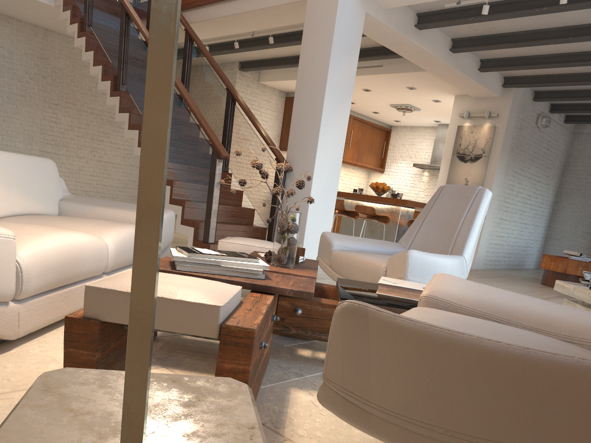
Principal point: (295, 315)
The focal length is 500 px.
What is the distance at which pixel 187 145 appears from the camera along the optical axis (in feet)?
17.3

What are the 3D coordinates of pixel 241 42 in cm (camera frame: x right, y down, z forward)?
(-86, -436, 803)

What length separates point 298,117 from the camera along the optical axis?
5477 mm

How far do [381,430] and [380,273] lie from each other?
2.18 m

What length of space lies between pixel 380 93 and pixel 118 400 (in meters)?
9.82

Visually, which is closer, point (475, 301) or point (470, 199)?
point (475, 301)

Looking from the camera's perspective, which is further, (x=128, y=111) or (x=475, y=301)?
(x=128, y=111)

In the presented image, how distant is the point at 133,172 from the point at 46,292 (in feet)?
28.5

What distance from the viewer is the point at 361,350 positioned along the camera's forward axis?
3.42 ft

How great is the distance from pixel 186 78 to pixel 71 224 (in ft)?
15.5

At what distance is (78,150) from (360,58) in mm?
5277

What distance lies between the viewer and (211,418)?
475 mm

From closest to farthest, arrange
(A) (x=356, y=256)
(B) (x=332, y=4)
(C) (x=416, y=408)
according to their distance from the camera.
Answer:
(C) (x=416, y=408) < (A) (x=356, y=256) < (B) (x=332, y=4)

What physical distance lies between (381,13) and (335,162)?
1684 millimetres

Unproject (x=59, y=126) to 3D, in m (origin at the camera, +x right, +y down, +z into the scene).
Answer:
(-4.15, -3.34, 8.87)

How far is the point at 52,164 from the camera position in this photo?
337 centimetres

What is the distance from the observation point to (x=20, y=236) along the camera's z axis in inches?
79.1

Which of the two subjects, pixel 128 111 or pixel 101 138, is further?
pixel 101 138

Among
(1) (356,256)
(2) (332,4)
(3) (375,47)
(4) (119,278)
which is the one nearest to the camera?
(4) (119,278)

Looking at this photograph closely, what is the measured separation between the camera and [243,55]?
8873 millimetres

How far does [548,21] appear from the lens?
18.4 ft

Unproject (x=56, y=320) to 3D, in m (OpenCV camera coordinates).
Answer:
(-1.07, 0.02, 2.25)

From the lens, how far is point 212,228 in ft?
16.7
